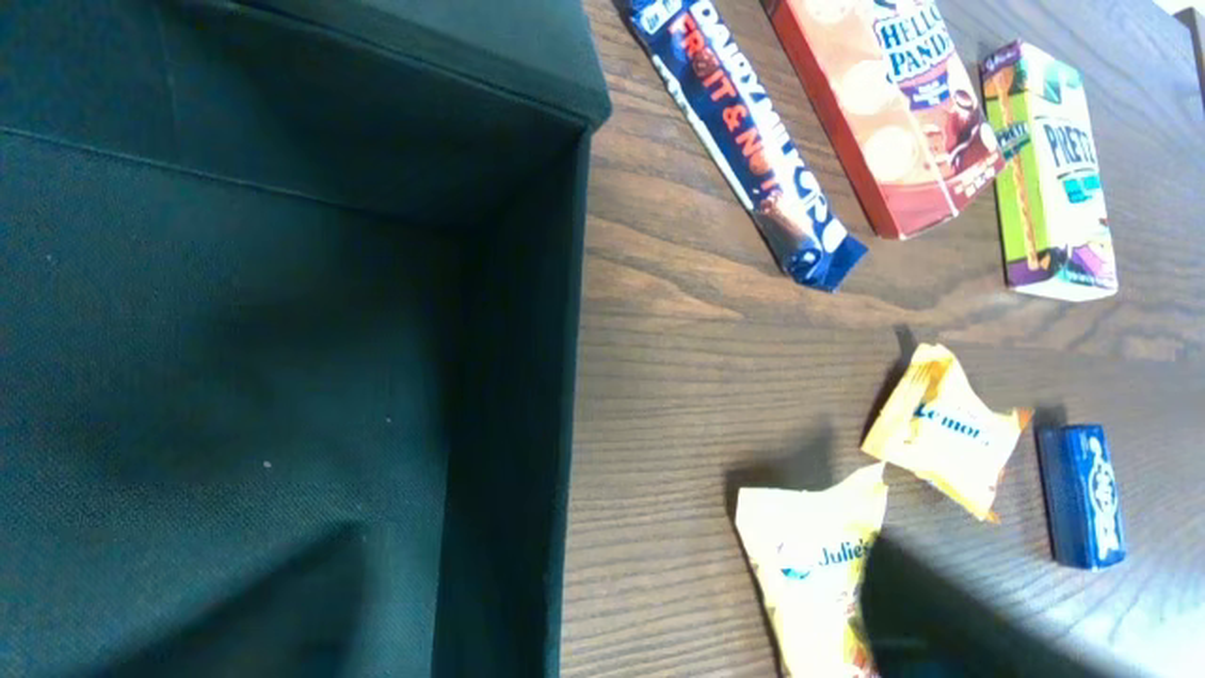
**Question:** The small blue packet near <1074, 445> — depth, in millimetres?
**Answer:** 340 millimetres

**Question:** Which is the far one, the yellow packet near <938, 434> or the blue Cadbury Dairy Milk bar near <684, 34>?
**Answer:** the yellow packet

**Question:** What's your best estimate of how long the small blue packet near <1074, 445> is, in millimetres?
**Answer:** 76 millimetres

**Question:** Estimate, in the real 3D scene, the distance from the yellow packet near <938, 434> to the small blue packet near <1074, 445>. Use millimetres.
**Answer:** 134 millimetres

